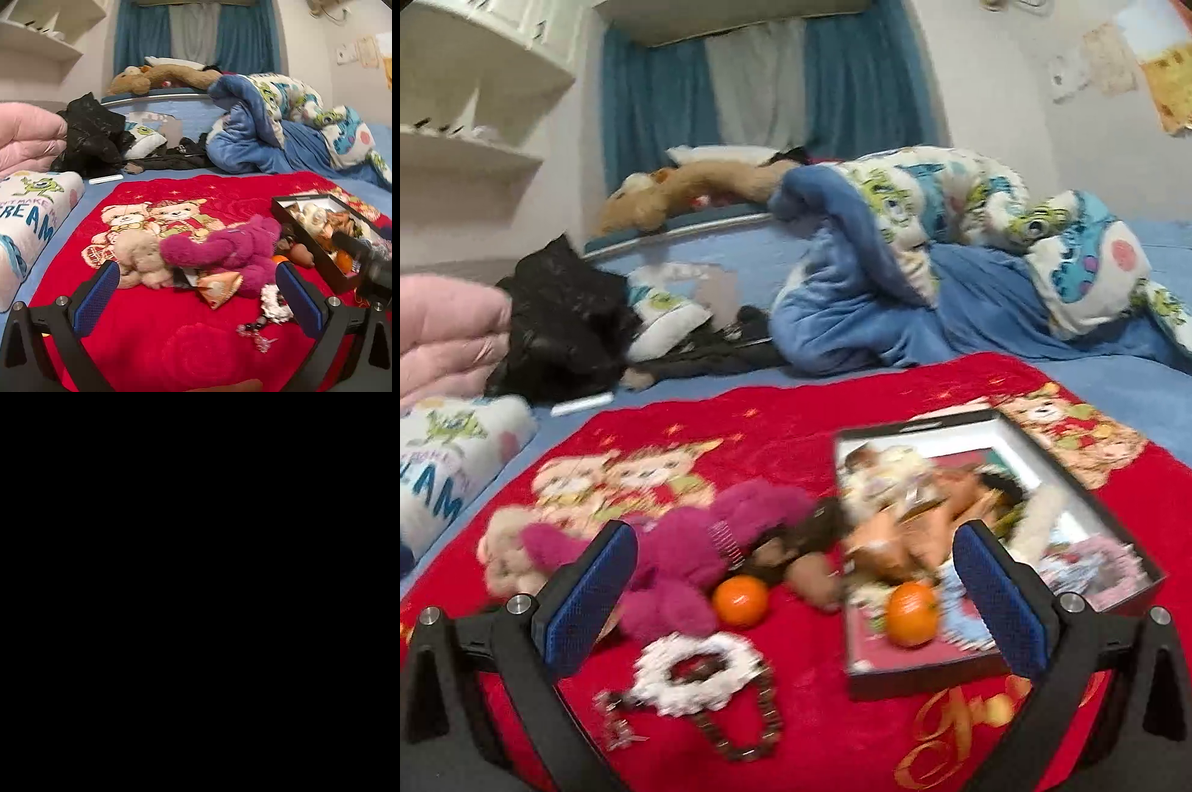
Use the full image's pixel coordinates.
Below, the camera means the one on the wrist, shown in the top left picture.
The range from the camera to the beige plush toy @ x=143, y=259 is 219 millimeters.
Seen from the camera, the spot at x=147, y=255 lies at a depth of 223 millimeters.
Going straight from the magenta plush toy @ x=228, y=250 to the snack packet @ x=218, y=288 covers 52 millimeters.
A string stretched from the red blanket @ x=167, y=341 to the beige plush toy @ x=143, y=259 would measure 107 millimeters.
The estimated depth of the spot at x=152, y=337 from the camera is 154 millimeters.
